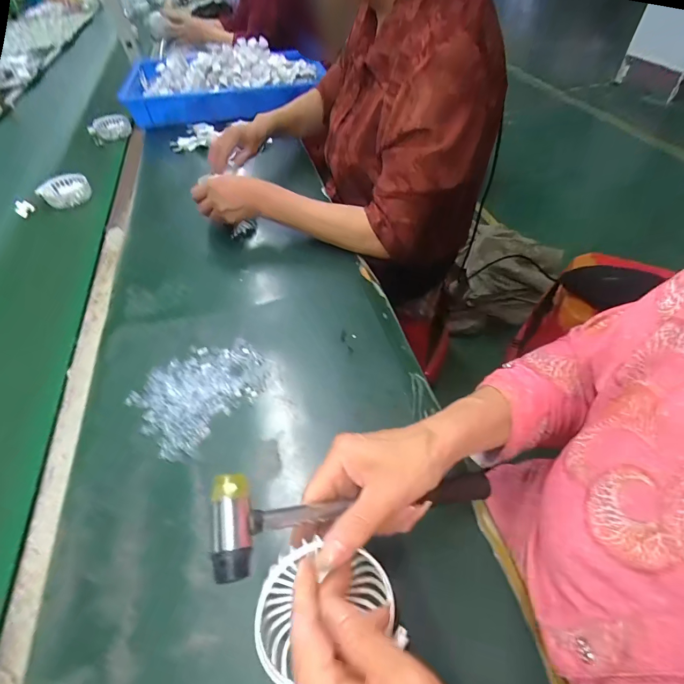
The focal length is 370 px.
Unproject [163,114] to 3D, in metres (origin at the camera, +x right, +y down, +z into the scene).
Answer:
(-0.474, -0.602, 0.977)

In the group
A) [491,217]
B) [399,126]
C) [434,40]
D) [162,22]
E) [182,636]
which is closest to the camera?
[182,636]

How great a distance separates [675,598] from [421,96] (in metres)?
0.570

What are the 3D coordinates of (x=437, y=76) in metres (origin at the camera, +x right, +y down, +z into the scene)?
(0.125, -0.345, 0.479)

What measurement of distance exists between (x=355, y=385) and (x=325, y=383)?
0.038 metres

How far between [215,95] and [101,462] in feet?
3.167

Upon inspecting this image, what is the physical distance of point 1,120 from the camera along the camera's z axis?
1.159m

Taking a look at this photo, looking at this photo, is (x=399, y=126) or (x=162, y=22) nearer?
(x=399, y=126)

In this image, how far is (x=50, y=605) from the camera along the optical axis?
0.319m

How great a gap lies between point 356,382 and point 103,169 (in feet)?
2.626

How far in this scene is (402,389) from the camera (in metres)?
0.448

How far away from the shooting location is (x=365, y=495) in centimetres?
25.0

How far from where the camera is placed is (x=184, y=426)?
16.55 inches

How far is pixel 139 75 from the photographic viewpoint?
1.056 metres

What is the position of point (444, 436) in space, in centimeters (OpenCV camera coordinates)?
(7.9, 7.3, 28.3)

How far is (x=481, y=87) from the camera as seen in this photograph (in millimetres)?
473

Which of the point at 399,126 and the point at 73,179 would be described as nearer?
the point at 399,126

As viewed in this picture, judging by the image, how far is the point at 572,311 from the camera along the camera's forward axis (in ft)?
2.851

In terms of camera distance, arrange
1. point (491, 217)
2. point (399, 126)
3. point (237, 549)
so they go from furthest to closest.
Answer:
point (491, 217) > point (399, 126) > point (237, 549)

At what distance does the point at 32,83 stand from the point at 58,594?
1.667 meters

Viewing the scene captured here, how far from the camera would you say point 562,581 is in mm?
272

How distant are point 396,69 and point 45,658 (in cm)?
74.4

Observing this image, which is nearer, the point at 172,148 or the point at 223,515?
the point at 223,515
